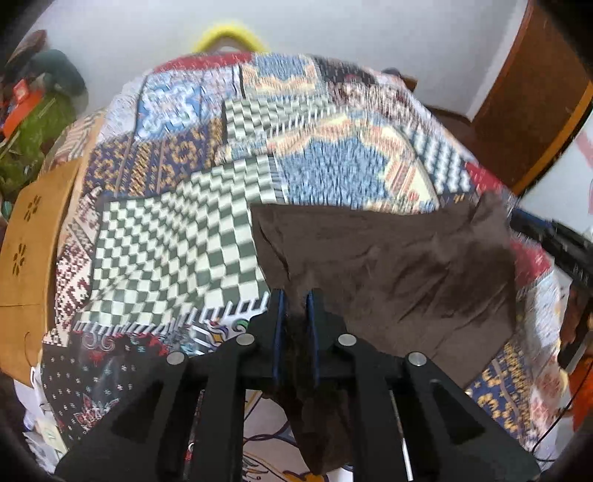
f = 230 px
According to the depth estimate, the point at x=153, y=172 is 11.4 inches from the camera.
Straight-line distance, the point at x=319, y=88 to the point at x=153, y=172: 14.0 inches.
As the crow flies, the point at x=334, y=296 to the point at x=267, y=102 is 13.5 inches.
